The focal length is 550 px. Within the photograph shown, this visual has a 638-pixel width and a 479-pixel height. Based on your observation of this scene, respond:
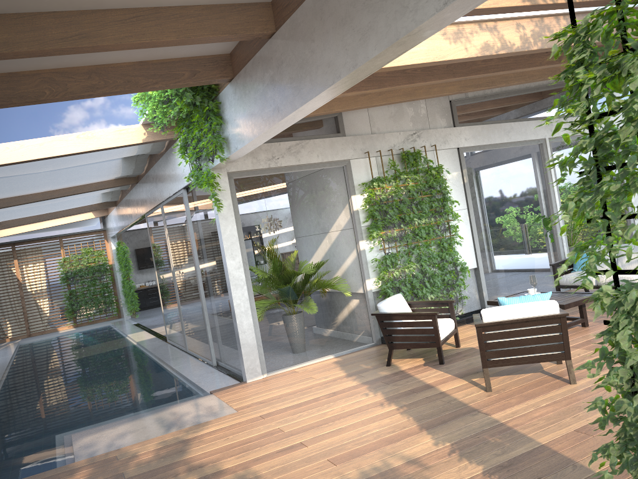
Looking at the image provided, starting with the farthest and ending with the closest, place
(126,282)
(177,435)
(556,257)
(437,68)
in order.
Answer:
(126,282) > (556,257) > (437,68) > (177,435)

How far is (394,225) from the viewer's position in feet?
26.0

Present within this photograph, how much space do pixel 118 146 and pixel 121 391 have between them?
138 inches

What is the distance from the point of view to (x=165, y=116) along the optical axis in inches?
264

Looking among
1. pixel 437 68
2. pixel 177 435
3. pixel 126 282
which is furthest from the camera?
pixel 126 282

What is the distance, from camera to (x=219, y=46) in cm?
542

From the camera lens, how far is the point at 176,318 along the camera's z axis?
10.4 metres

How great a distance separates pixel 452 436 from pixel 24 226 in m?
16.1

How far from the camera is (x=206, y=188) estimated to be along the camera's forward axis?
637cm

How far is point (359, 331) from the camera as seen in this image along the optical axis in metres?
7.74

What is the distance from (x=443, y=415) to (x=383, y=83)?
3.77m

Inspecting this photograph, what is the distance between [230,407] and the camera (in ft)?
19.7

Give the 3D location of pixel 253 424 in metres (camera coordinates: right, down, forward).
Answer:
(-0.63, 1.77, 5.28)

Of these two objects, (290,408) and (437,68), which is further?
(437,68)

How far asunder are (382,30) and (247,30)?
1.64 m

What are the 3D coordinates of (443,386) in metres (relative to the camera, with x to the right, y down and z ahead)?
(1.23, 1.45, 5.45)

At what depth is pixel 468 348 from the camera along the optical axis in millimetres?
6741

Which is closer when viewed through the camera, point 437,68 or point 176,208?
point 437,68

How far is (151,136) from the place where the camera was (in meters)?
7.88

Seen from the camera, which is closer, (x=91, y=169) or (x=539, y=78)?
(x=539, y=78)

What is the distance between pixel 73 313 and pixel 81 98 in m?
14.9

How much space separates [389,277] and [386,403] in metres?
2.80

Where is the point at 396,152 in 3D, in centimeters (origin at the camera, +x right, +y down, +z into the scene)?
(114, -128, 815)
